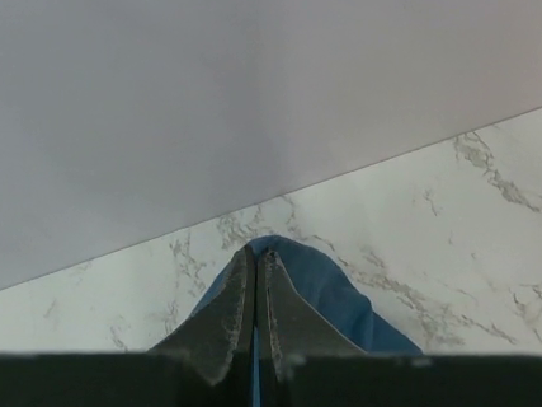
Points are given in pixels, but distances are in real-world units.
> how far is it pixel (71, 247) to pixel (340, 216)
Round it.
I'd say 18 cm.
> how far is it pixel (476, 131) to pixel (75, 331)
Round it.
I'd say 30 cm.
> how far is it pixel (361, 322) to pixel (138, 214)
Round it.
I'd say 15 cm.
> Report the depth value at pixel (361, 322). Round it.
28 cm or so.
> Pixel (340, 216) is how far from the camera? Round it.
33 cm.
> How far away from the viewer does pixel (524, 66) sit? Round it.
That's 27 cm.
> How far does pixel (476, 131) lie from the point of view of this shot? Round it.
It's about 33 cm away.
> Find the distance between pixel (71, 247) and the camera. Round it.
Somewhere near 32 cm.
